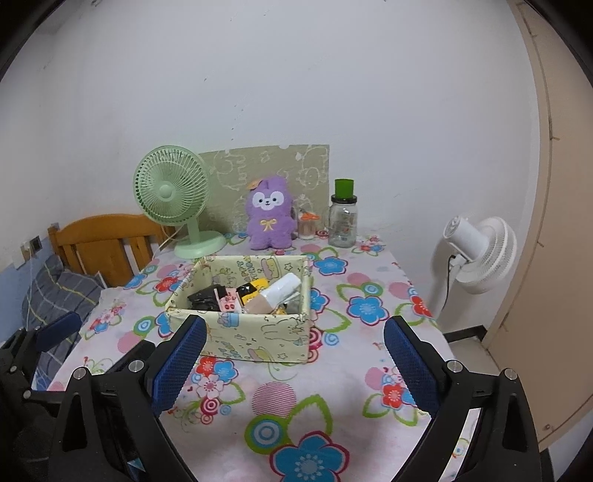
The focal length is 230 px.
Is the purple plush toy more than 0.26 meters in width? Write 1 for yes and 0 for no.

0

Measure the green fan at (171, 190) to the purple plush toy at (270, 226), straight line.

0.281 meters

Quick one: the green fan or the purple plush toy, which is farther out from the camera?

the purple plush toy

